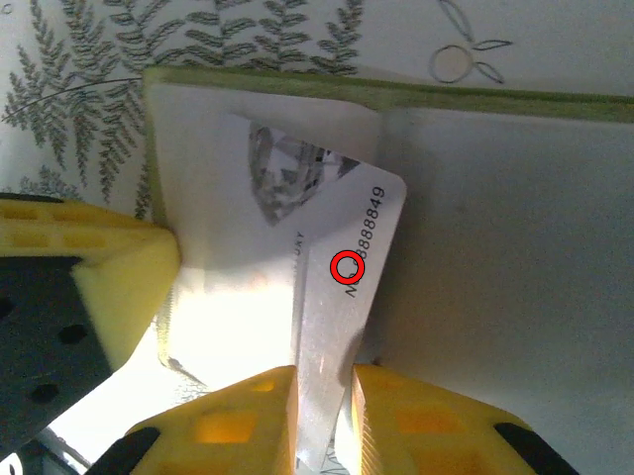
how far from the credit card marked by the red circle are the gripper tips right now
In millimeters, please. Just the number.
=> 29
